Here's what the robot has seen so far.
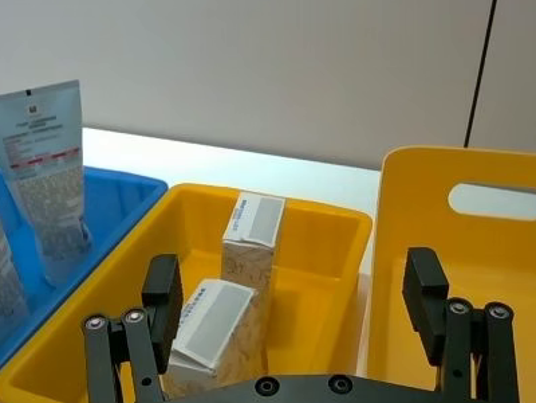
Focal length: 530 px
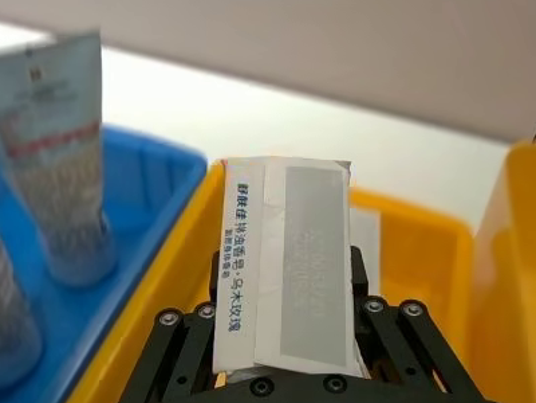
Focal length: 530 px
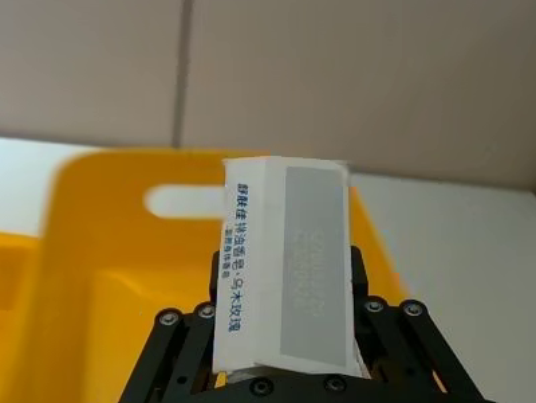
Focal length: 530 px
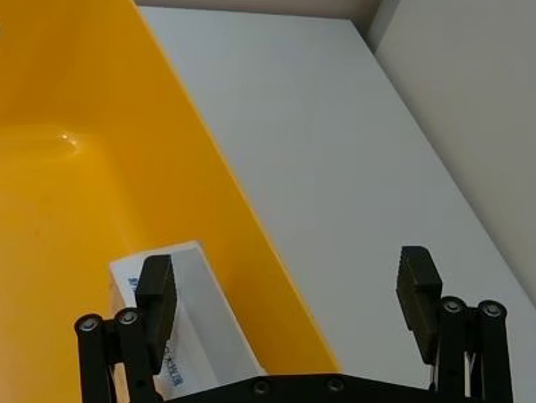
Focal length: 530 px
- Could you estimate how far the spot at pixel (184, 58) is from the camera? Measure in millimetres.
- Approximately 425 mm.
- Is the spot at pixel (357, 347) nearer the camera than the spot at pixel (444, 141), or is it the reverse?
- The spot at pixel (357, 347).
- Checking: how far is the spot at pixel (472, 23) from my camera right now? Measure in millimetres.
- Approximately 438 mm.
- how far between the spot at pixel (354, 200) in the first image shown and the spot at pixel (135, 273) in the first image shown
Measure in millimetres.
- Approximately 262 mm.
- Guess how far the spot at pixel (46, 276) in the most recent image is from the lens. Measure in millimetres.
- Approximately 274 mm.
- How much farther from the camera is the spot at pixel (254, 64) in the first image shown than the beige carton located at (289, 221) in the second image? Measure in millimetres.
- 470 mm.
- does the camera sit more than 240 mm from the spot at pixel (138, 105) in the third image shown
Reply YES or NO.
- YES.
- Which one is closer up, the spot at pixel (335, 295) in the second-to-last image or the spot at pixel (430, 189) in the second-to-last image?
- The spot at pixel (335, 295) in the second-to-last image.
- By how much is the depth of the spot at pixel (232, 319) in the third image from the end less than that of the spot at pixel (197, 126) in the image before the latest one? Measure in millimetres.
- 377 mm.
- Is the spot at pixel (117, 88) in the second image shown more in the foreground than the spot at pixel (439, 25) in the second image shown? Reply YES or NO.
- NO.
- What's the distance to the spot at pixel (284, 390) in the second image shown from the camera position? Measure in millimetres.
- Approximately 119 mm.
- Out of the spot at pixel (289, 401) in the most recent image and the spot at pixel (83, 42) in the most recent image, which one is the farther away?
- The spot at pixel (83, 42) in the most recent image.
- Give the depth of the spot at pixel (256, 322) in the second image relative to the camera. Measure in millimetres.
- Approximately 141 mm.
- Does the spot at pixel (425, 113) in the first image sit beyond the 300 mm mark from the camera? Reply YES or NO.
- YES.
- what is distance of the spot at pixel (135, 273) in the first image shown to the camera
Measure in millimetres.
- Approximately 412 mm.
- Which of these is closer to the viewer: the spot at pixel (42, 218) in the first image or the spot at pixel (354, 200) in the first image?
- The spot at pixel (42, 218) in the first image.
